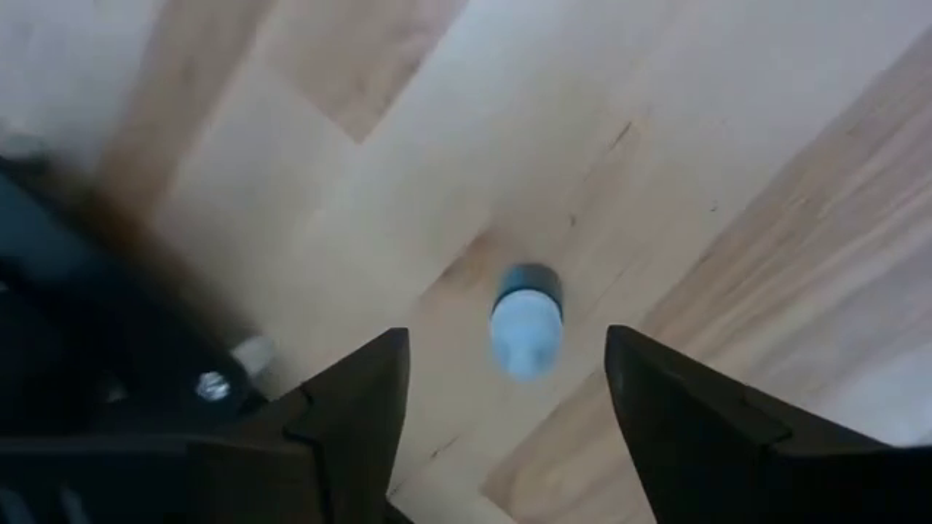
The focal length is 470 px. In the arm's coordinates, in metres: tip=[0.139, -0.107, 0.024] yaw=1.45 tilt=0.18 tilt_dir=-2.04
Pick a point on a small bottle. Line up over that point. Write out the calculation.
Small bottle: pixel (526, 322)
Spot straight below the gripper: (519, 317)
Gap right in the picture ~ 0.002 m
Gap up in the picture ~ -0.001 m
Picture right, in the arm's axes = (cos(yaw), sin(yaw)) = (cos(1.45), sin(1.45)) = (0.121, 0.993)
Picture up, in the arm's axes = (-sin(yaw), cos(yaw)) = (-0.993, 0.121)
Move = gap right * picture right + gap up * picture up = 0.002 * (0.121, 0.993) + (-0.001) * (-0.993, 0.121) = (0.001, 0.002) m
Goal = tip + move = (0.139, -0.107) + (0.001, 0.002) = (0.140, -0.105) m
Distance to move = sqrt(0.001**2 + 0.002**2) = 0.002 m
Lined up before moving (within 0.02 m)? 0.002 < 0.02, so yes
